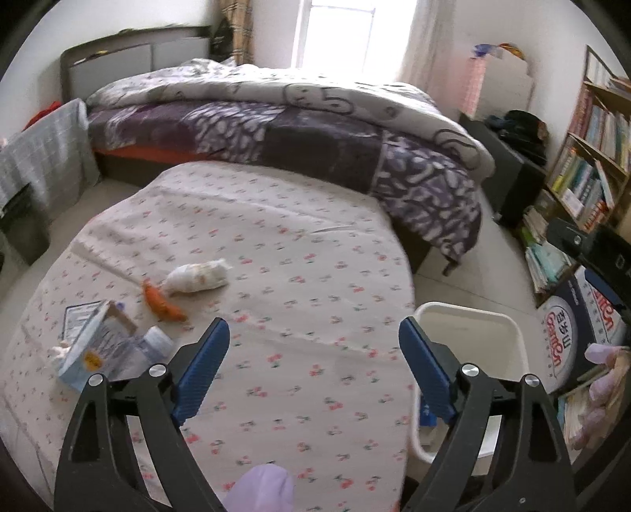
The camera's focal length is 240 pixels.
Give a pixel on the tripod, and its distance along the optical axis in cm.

Not in the image

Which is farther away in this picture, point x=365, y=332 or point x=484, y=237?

Point x=484, y=237

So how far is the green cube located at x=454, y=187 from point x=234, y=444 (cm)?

Can't see any green cube

